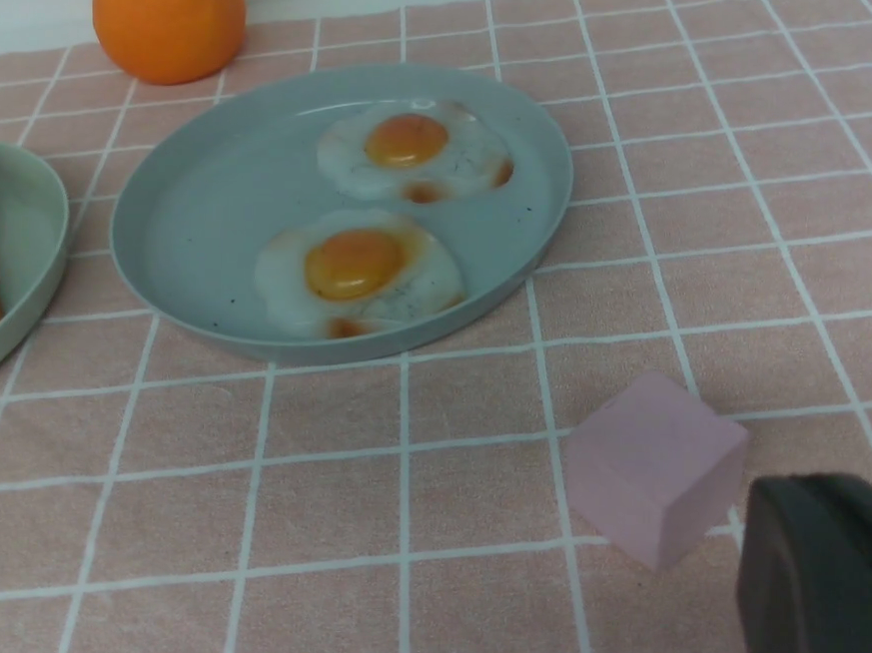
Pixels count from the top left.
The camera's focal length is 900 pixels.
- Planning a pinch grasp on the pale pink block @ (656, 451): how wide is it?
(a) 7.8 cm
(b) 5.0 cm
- b
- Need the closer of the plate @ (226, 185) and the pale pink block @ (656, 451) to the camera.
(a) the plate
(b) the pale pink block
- b
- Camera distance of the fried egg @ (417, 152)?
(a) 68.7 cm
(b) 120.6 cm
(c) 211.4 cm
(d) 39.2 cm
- d
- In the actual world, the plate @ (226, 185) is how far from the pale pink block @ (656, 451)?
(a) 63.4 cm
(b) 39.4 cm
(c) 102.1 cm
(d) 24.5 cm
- d
